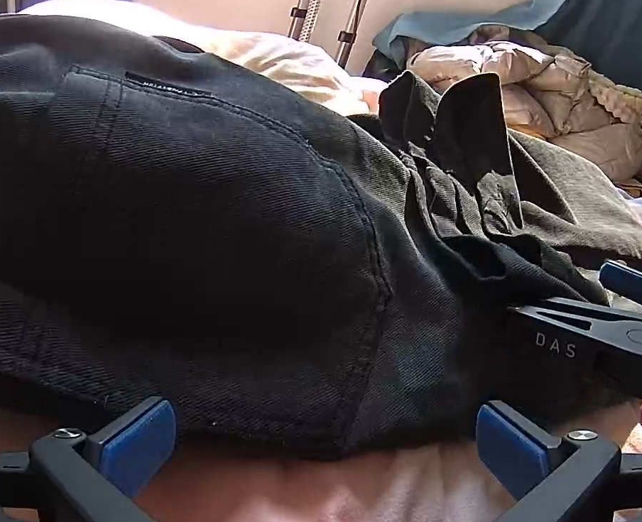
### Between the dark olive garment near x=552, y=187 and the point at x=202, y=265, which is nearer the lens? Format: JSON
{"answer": "point at x=202, y=265"}

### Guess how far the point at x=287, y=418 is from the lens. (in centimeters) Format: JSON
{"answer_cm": 20}

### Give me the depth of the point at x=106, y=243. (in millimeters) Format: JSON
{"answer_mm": 175}

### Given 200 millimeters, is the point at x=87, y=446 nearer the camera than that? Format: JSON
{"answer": true}

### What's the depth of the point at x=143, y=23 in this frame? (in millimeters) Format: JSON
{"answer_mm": 457}

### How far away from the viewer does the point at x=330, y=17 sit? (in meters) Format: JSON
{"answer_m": 1.39}

